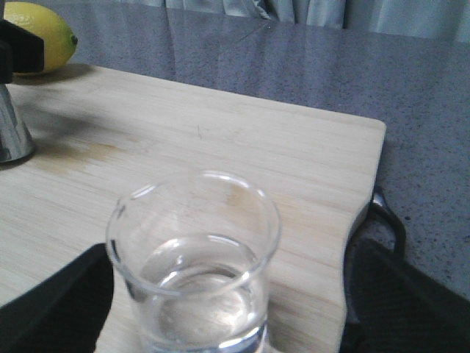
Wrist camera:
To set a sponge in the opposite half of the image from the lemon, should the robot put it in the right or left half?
right
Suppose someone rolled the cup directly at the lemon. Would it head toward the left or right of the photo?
left
